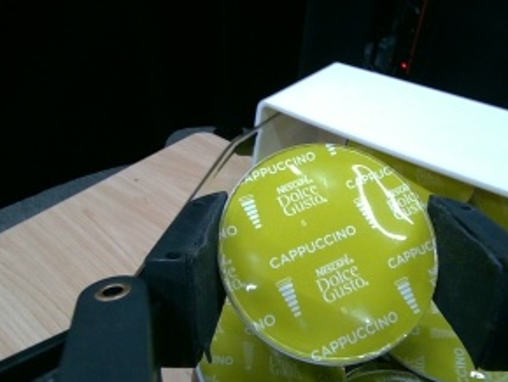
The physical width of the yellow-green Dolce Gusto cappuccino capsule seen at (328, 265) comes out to 4.6 cm.
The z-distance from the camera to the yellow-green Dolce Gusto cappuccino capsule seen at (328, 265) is 7.7 cm.
